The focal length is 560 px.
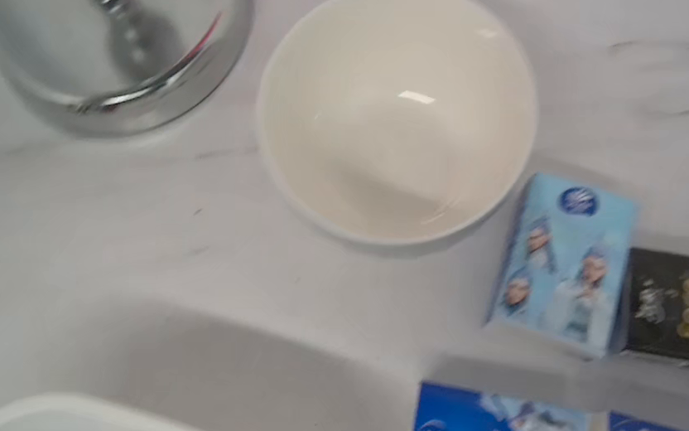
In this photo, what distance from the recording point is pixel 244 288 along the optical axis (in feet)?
0.942

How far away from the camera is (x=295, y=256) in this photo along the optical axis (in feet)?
0.958

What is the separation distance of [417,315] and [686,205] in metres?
0.151

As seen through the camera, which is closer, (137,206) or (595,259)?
(595,259)

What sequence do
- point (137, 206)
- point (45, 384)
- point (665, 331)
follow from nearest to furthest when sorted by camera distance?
1. point (665, 331)
2. point (45, 384)
3. point (137, 206)

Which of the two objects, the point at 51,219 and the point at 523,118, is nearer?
the point at 523,118

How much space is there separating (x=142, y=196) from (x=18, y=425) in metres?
0.134

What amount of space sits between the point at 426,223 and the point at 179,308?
134 mm

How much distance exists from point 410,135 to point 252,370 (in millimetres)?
146

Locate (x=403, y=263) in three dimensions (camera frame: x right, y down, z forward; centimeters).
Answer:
(3.1, 2.4, 28.6)

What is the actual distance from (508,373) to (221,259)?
15.6 centimetres

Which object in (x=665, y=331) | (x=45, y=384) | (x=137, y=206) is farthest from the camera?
(x=137, y=206)

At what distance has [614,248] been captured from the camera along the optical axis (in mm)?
253

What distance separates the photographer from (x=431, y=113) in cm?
32.0

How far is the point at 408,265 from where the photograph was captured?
28.5 centimetres

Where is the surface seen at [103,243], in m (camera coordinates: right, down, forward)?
(-0.127, 0.016, 0.304)

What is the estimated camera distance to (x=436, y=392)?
0.770 ft

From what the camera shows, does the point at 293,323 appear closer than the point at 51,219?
Yes

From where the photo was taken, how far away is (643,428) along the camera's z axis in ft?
0.713

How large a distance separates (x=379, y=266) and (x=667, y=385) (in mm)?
149

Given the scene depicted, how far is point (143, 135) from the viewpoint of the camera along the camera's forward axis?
0.330 meters

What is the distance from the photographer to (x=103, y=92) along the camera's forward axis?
327 millimetres

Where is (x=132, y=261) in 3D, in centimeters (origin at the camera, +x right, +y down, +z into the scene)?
(-11.0, 2.4, 29.8)
